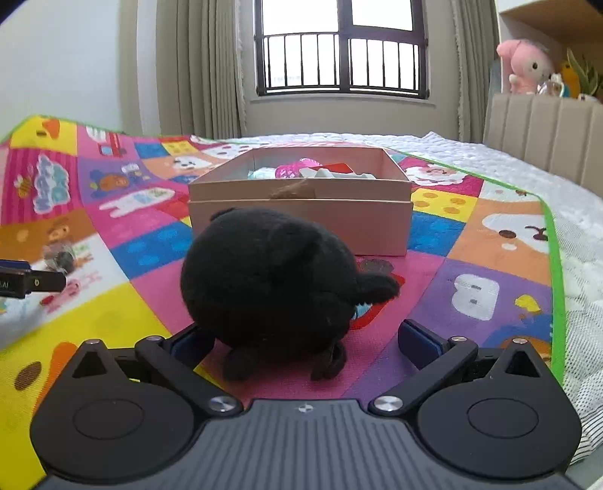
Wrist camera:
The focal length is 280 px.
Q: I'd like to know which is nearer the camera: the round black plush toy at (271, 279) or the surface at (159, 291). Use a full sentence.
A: Of the round black plush toy at (271, 279) and the surface at (159, 291), the one in front from the camera's view is the round black plush toy at (271, 279).
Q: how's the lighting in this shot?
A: It's bright and even, with the window panes blown out to white.
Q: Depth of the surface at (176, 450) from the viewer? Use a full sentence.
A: The camera's distance to the surface at (176, 450) comes out to 1.5 in.
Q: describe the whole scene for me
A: A gripper with two dark jaws is in front of a black plush toy on a colourful patchwork-print mat, which is spread over a white quilted bed. An open pinkish box with some items inside sits behind the toy. In the background there's a barred window with curtains, a padded headboard and a shelf with a pink plush toy.
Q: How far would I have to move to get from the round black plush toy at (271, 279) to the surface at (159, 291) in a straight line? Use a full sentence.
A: Measured in 3D, the distance from the round black plush toy at (271, 279) to the surface at (159, 291) is 5.8 in.
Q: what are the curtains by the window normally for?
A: Blocking light and giving privacy
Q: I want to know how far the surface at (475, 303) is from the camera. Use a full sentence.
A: The camera is separated from the surface at (475, 303) by 6.5 in.
